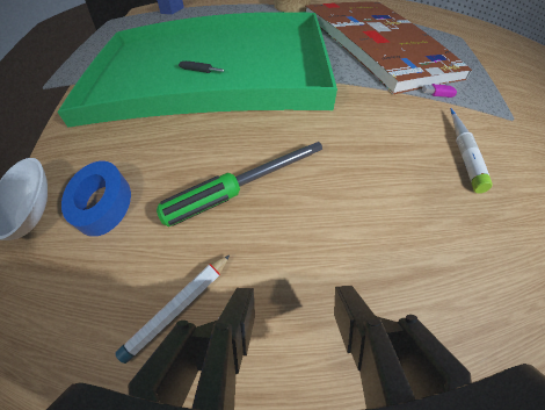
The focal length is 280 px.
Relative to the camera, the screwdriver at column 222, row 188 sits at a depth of 182mm.
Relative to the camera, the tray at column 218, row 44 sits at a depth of 297mm.
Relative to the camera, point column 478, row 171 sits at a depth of 187mm.
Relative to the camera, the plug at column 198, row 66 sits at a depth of 260mm.
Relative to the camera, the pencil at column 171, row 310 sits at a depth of 152mm.
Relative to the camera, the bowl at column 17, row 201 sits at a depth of 194mm.
